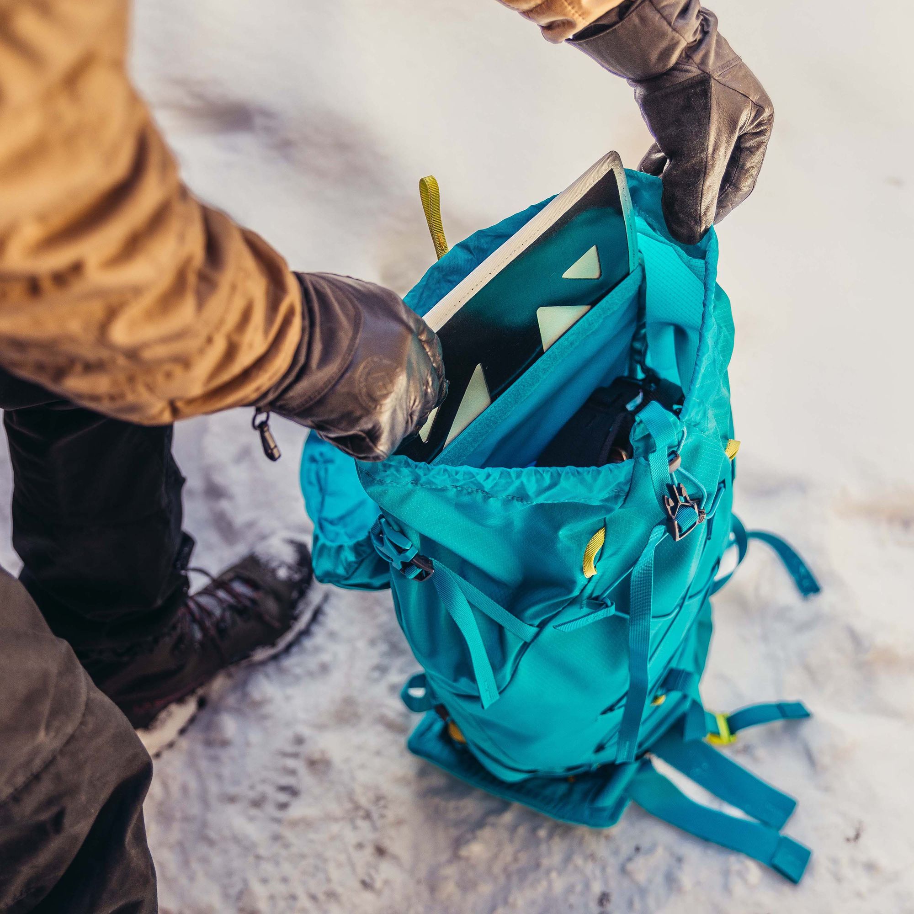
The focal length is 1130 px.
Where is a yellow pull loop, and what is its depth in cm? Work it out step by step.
Location: (433, 213)
Endpoints: (426, 176), (441, 257)
Span in the image = √((441 − 426)² + (257 − 176)²) = 82 px
Real span ≈ 6.5 cm
Distance = focal length × real span ÷ span in the image = 1130 × 6.5 ÷ 82 = 89.6 cm
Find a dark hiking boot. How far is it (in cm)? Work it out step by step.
Location: (211, 640)
Endpoints: (123, 711), (310, 561)
Span in the image = √((310 − 123)² + (711 − 561)²) = 240 px
Real span ≈ 24.8 cm
Distance = focal length × real span ÷ span in the image = 1130 × 24.8 ÷ 240 = 116.8 cm
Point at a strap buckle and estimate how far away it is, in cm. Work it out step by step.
Location: (400, 551)
Endpoints: (374, 525), (427, 578)
Span in the image = √((427 − 374)² + (578 − 525)²) = 75 px
Real span ≈ 5.5 cm
Distance = focal length × real span ÷ span in the image = 1130 × 5.5 ÷ 75 = 82.9 cm
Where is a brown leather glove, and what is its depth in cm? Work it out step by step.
Location: (358, 366)
Endpoints: (338, 277), (380, 458)
Span in the image = √((380 − 338)² + (458 − 277)²) = 186 px
Real span ≈ 11.9 cm
Distance = focal length × real span ÷ span in the image = 1130 × 11.9 ÷ 186 = 72.3 cm
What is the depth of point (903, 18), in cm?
129.9
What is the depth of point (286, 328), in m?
0.683
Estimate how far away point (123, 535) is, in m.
1.022
